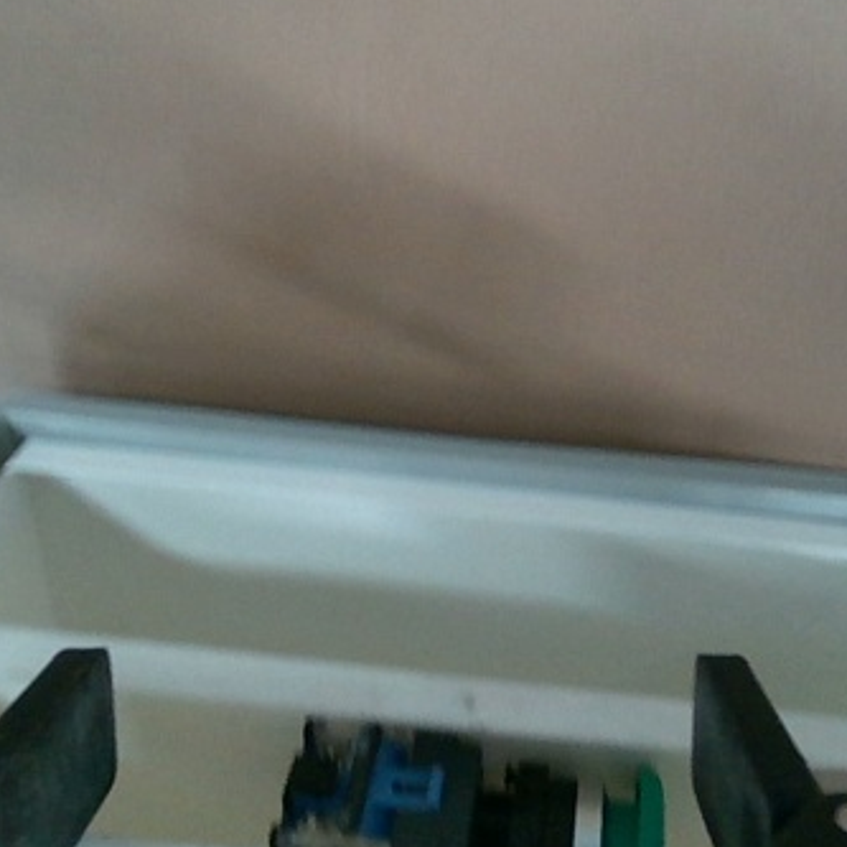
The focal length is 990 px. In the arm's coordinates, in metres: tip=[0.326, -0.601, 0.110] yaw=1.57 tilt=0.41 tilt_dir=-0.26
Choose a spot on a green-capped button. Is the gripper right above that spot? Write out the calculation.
Green-capped button: pixel (484, 812)
Where the gripper would land: (472, 363)
Error right in the image ≈ 0.011 m
Error up in the image ≈ -0.046 m
Image right, in the arm's axes = (cos(yaw), sin(yaw)) = (cos(1.57), sin(1.57)) = (0.001, 1.000)
Image up, in the arm's axes = (-sin(yaw), cos(yaw)) = (-1.000, 0.001)
Move = error right * image right + error up * image up = 0.011 * (0.001, 1.000) + (-0.046) * (-1.000, 0.001) = (0.046, 0.011) m
Target = tip + move = (0.326, -0.601) + (0.046, 0.011) = (0.372, -0.590) m
Length of the move = sqrt(0.046^2 + 0.011^2) = 0.047 m
Lined up (within 0.02 m)? 0.047 >= 0.02, so no
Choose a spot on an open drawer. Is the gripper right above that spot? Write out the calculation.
Open drawer: pixel (459, 456)
Where the gripper would land: (472, 363)
Error right in the image ≈ -0.003 m
Error up in the image ≈ -0.023 m
Image right, in the arm's axes = (cos(yaw), sin(yaw)) = (cos(1.57), sin(1.57)) = (0.001, 1.000)
Image up, in the arm's axes = (-sin(yaw), cos(yaw)) = (-1.000, 0.001)
Move = error right * image right + error up * image up = -0.003 * (0.001, 1.000) + (-0.023) * (-1.000, 0.001) = (0.023, -0.003) m
Target = tip + move = (0.326, -0.601) + (0.023, -0.003) = (0.349, -0.604) m
Length of the move = sqrt(0.023^2 + (-0.003)^2) = 0.023 m
Lined up (within 0.02 m)? 0.023 >= 0.02, so no
